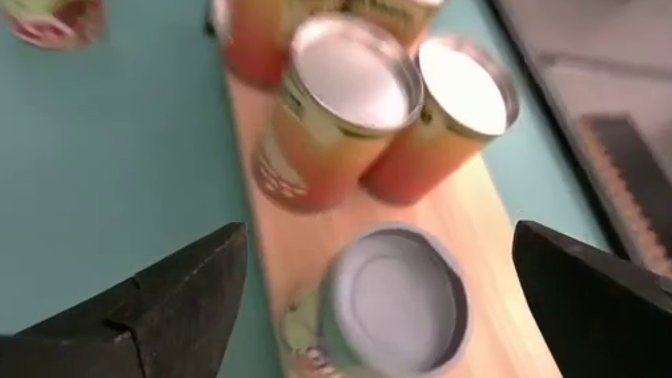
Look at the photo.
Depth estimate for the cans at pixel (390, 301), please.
It's about 7 inches away.
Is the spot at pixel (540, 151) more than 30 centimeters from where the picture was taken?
yep
